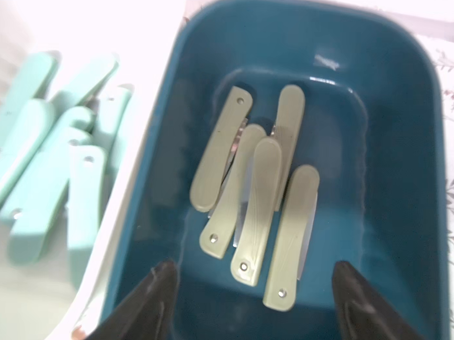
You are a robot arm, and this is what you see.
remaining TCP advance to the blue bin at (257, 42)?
I'd say 131 millimetres.

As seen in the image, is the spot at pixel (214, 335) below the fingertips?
Yes.

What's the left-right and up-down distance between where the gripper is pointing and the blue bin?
Approximately 2 millimetres right and 82 millimetres up.

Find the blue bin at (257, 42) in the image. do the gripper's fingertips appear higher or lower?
In the image, the gripper's fingertips appear lower than the blue bin at (257, 42).

